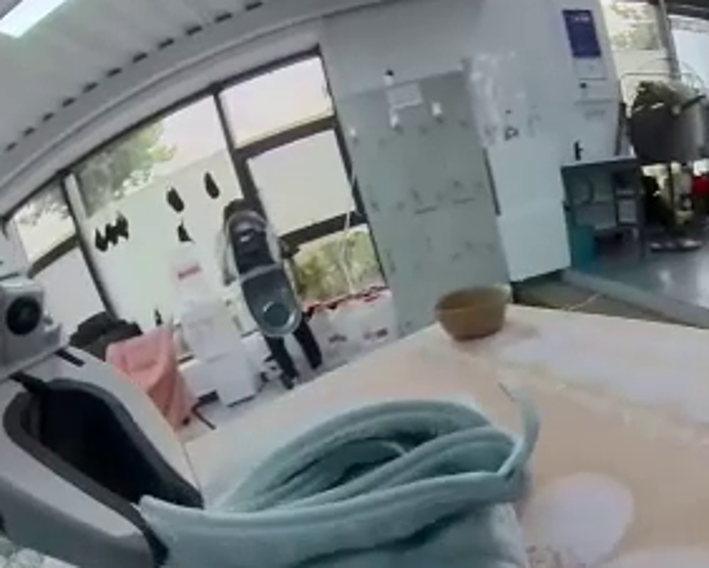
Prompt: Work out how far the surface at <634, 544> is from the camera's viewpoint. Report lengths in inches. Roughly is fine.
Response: 5in

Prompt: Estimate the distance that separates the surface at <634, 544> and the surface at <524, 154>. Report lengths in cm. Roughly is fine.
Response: 301cm

